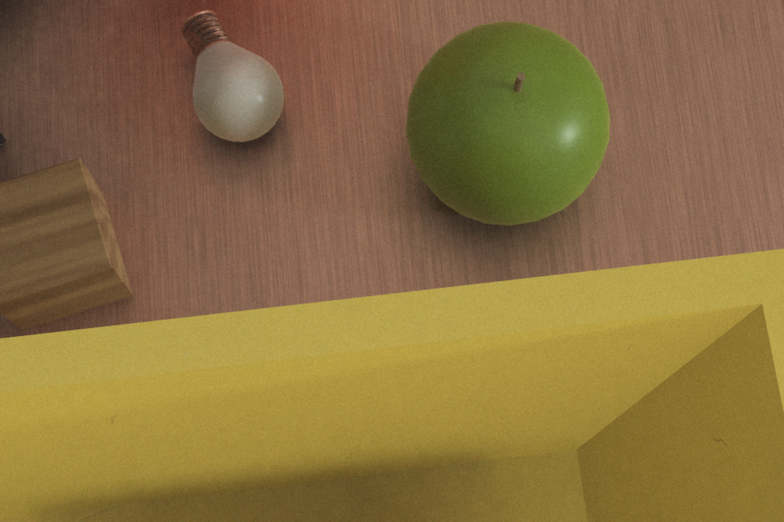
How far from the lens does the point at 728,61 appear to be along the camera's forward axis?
0.485 m

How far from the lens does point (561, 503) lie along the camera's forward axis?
44.0cm

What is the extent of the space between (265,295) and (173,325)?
22.7cm

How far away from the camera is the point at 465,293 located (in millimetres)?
234

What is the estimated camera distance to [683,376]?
0.965 feet

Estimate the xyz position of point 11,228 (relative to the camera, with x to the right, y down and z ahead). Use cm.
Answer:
(-12.1, -1.0, 42.3)

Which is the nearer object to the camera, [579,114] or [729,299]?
[729,299]

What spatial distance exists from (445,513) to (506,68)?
146 millimetres

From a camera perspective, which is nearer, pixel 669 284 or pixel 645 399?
pixel 669 284

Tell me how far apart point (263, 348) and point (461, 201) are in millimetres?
207

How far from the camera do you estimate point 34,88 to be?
1.566 ft

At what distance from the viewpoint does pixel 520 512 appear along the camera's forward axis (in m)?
0.439

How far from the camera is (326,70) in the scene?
1.578 ft

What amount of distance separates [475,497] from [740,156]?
15.5cm

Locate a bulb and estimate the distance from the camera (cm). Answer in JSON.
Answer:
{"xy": [230, 82], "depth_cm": 44.6}

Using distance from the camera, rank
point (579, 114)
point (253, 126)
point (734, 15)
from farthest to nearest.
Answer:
1. point (734, 15)
2. point (253, 126)
3. point (579, 114)

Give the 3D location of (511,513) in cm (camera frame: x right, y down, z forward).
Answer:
(3.9, 8.3, 43.9)

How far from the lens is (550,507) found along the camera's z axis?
440mm
